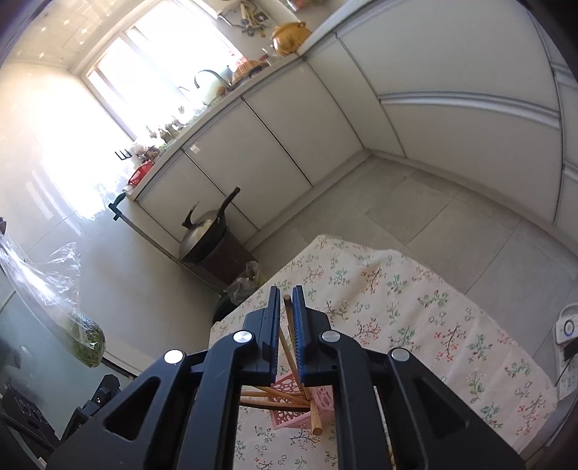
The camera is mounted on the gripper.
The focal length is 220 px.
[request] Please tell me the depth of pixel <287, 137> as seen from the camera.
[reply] About 109.9 cm
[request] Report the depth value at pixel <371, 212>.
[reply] About 94.9 cm
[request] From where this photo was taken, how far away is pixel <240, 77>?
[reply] About 103.9 cm
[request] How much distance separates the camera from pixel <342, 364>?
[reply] About 6.3 cm
